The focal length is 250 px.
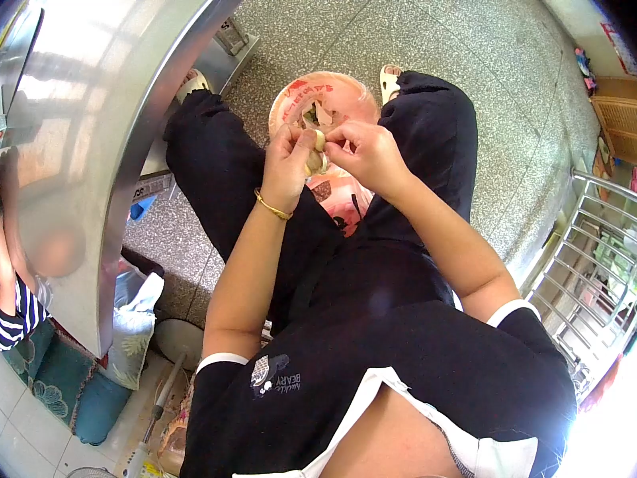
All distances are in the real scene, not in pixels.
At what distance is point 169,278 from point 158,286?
20.3 centimetres

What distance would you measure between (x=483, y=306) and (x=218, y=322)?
1.133 feet

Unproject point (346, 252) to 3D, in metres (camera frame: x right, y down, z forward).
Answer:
(0.044, 0.021, 0.384)

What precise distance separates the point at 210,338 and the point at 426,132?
479 mm

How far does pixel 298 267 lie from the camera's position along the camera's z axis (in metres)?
0.38

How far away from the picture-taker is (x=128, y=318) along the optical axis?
57.1 centimetres

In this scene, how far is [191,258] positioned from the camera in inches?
34.90

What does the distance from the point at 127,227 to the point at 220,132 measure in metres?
0.83

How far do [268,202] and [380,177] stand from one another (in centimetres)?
13.7

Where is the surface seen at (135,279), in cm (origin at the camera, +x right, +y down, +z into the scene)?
(-61.1, 13.1, 64.7)

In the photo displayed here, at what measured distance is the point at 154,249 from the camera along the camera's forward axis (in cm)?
85.8

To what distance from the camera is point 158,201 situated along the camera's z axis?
2.624 ft

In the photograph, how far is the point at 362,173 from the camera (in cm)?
27.8

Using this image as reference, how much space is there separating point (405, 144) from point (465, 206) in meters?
0.16

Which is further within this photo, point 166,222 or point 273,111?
point 166,222

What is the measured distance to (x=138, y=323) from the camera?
1.962 feet

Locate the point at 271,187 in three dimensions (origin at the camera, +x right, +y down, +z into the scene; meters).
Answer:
(-0.056, -0.062, 0.287)

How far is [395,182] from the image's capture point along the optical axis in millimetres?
271

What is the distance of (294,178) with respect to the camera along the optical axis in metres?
0.29
